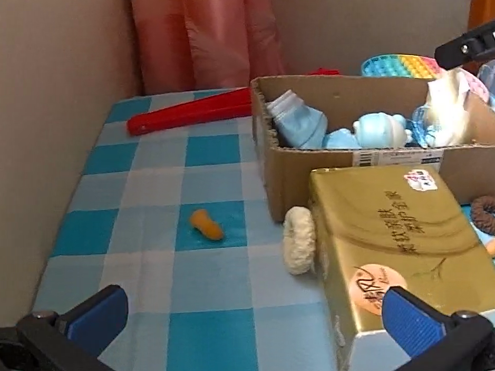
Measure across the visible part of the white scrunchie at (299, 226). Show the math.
Actual size ≈ 4.6 cm
Edges: (298, 206), (298, 274)
Apparent size = 274 − 206 = 68 px
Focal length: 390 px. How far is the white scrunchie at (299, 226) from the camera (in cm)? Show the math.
Depth = focal length × actual size ÷ apparent size = 390 × 4.6 ÷ 68 = 26.4 cm
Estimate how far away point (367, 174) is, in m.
0.261
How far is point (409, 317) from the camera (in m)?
0.117
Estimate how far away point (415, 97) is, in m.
0.387
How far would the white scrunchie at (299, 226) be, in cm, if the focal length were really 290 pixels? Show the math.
Depth = focal length × actual size ÷ apparent size = 290 × 4.6 ÷ 68 = 19.6 cm
